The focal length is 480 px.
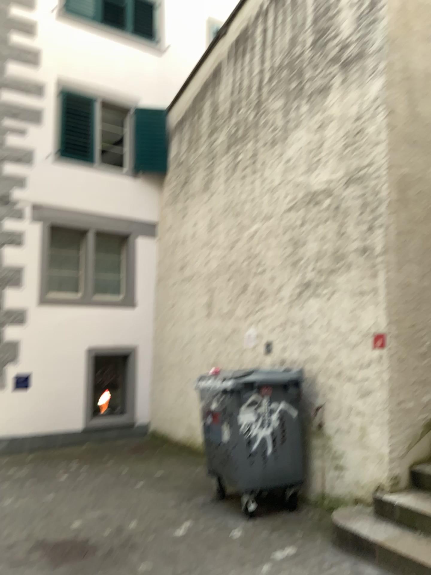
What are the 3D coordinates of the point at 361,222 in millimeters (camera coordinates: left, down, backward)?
(-1306, -571, -4344)

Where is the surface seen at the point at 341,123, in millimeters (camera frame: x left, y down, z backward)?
(-1228, -1596, -4746)

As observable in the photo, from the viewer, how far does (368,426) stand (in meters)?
4.03

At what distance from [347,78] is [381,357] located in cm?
270

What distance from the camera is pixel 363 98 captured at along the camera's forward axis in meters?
4.50

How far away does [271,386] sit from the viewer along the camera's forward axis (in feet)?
14.9

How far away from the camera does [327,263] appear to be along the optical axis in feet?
15.4

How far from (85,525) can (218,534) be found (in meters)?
1.30

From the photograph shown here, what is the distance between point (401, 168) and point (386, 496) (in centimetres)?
272

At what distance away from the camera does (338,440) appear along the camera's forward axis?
4.32m

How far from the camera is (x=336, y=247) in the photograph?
4.57m

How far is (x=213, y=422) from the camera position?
4.88 metres

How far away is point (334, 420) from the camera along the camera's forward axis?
441 centimetres

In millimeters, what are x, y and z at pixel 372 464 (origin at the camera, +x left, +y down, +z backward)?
(-1283, 1470, -3961)

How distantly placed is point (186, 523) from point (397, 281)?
9.22ft

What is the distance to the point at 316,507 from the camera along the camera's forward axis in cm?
437

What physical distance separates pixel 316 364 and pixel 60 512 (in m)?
2.96
